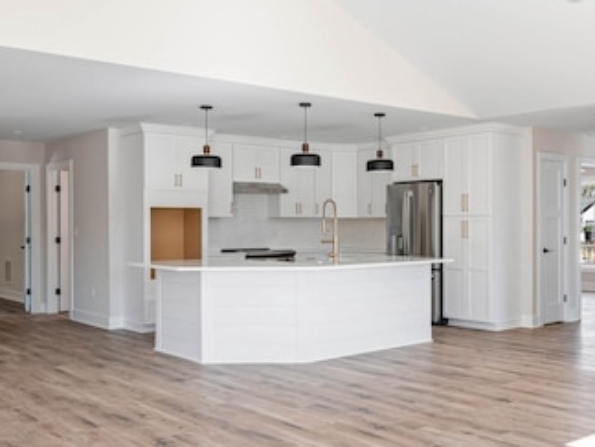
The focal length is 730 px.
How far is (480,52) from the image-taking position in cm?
637

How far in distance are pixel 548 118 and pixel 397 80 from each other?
1947 millimetres

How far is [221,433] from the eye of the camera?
14.1 ft

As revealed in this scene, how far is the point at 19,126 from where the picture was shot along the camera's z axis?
8816 mm

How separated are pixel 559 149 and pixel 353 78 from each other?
3607 millimetres

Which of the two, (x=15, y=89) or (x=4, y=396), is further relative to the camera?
(x=15, y=89)

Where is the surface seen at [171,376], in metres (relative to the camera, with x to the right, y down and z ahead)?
(-1.00, 1.24, 5.96)

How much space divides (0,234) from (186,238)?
3825 millimetres

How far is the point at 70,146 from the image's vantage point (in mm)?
9918

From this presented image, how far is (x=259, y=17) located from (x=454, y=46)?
1763 mm

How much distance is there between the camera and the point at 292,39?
6.15 metres

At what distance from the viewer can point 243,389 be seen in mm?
5415

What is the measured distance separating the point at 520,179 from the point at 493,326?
5.87 ft

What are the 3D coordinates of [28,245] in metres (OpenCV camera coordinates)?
(-3.72, 0.32, 10.58)

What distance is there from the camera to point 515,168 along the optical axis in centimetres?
845

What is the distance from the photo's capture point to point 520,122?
8.06 m

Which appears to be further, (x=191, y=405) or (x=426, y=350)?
(x=426, y=350)

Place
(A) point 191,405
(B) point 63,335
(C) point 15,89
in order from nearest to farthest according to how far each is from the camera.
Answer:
(A) point 191,405 < (C) point 15,89 < (B) point 63,335

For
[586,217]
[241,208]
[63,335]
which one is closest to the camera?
[63,335]

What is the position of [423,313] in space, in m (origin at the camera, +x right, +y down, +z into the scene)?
(1.31, 0.94, 7.43)

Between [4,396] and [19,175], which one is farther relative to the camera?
[19,175]

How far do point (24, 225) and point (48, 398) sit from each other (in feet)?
20.2

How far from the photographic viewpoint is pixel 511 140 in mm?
8413
